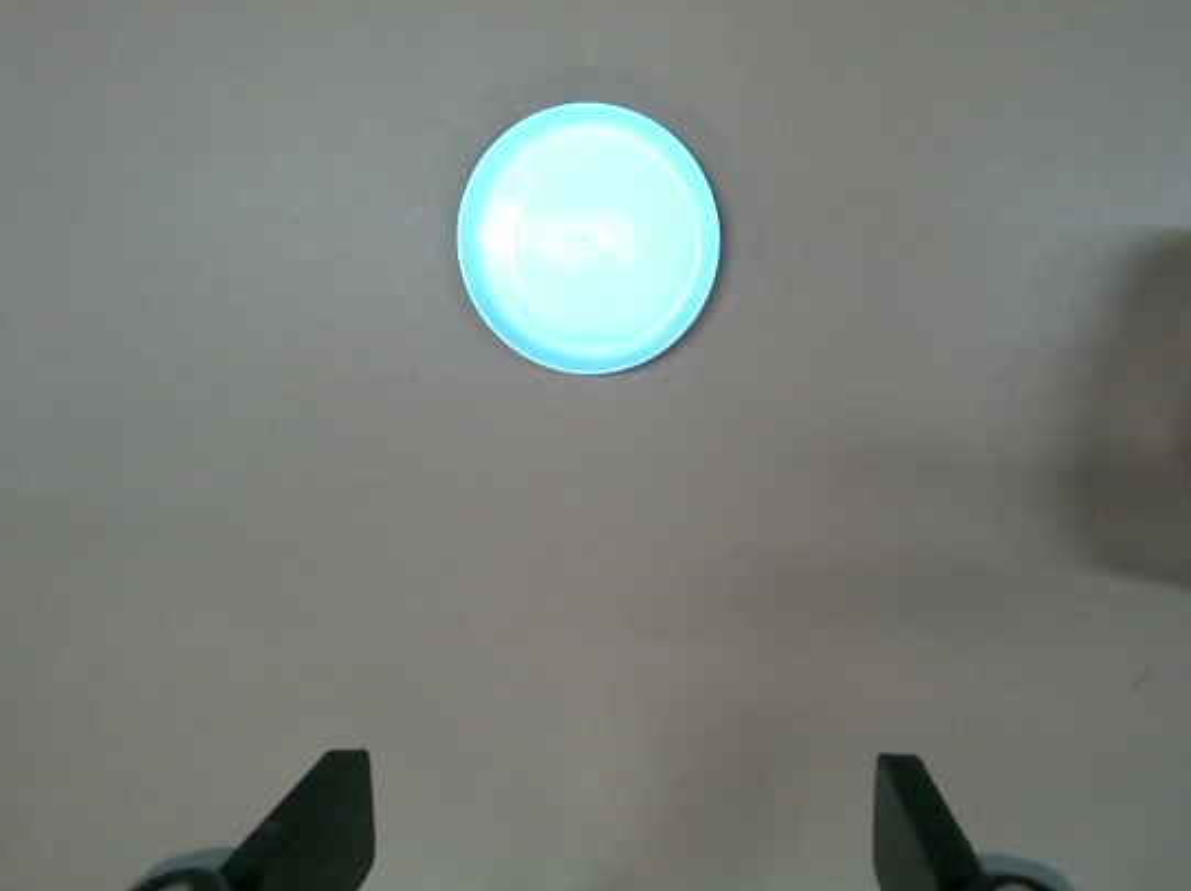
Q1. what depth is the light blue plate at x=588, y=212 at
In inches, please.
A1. Approximately 23.6in.

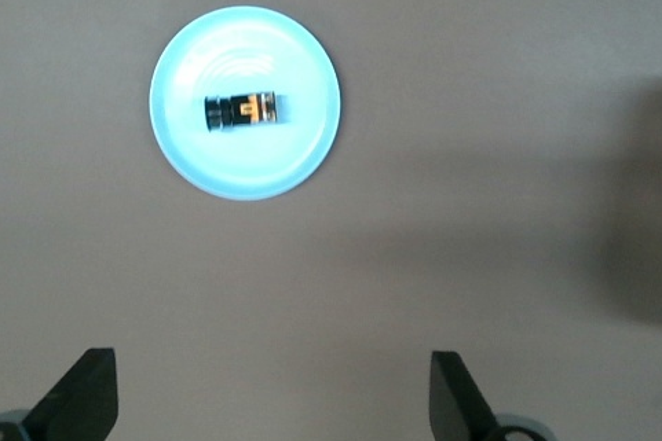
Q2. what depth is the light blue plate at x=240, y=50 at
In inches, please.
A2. Approximately 20.2in.

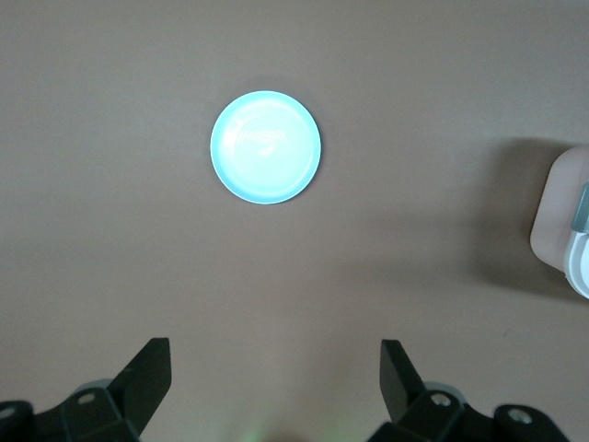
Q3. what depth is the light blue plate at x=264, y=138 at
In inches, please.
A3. Approximately 23.5in.

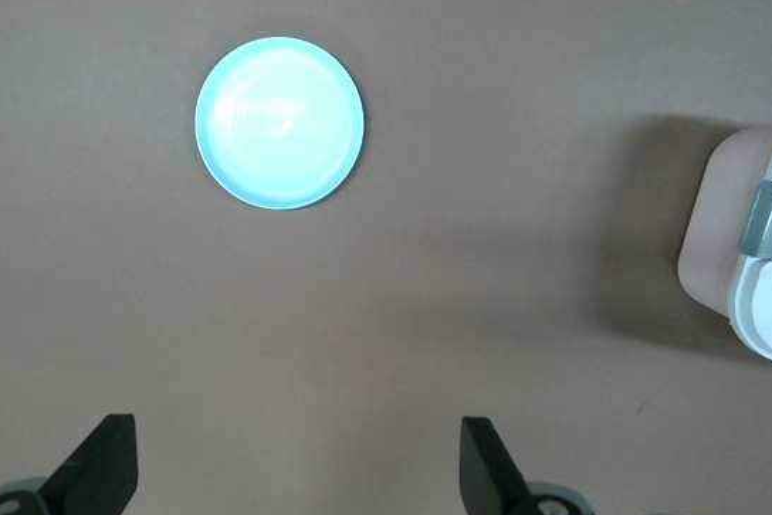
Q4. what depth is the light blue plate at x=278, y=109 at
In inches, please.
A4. Approximately 23.7in.

